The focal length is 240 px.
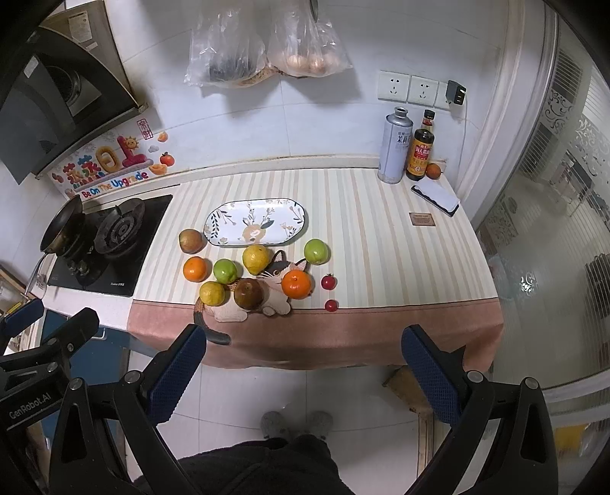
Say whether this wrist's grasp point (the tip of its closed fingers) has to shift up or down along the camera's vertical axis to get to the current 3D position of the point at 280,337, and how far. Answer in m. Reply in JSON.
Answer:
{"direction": "down", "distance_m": 0.125}

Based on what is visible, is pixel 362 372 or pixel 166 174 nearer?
pixel 166 174

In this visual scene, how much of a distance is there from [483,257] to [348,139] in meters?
0.537

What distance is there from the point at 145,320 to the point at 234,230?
1.135ft

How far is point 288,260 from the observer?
1.843 feet

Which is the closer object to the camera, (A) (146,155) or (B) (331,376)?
(A) (146,155)

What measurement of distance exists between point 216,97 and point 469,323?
88.4 centimetres

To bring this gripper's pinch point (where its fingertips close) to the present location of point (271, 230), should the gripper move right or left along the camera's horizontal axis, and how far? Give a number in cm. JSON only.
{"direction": "left", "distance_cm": 8.3}

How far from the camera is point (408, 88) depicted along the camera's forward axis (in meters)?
0.478

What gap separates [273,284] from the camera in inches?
20.91

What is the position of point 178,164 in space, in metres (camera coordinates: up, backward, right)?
(0.341, -0.719, -0.454)

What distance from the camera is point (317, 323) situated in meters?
0.475

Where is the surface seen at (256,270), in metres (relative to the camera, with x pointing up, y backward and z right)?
(-0.028, -0.524, -0.105)

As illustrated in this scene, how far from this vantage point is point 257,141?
26.31 inches

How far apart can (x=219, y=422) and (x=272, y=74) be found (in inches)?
58.51

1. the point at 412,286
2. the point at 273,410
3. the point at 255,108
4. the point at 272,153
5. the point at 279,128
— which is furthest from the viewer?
the point at 273,410

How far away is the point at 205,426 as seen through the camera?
0.959 metres

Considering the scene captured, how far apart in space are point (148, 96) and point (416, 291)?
92.2 centimetres

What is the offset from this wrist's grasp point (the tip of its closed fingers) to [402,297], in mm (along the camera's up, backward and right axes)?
(-51, -358, 220)

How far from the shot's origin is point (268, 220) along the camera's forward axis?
626mm

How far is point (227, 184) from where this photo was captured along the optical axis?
0.742 meters

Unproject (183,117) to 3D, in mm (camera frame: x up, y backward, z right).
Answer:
(435, -559, -367)

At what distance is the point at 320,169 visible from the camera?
2.431 feet

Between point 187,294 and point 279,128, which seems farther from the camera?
point 279,128

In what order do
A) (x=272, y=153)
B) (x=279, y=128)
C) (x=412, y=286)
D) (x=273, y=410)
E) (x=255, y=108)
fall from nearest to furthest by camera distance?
1. (x=412, y=286)
2. (x=255, y=108)
3. (x=279, y=128)
4. (x=272, y=153)
5. (x=273, y=410)

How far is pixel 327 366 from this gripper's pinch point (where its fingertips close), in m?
0.481

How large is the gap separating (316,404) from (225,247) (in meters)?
0.915
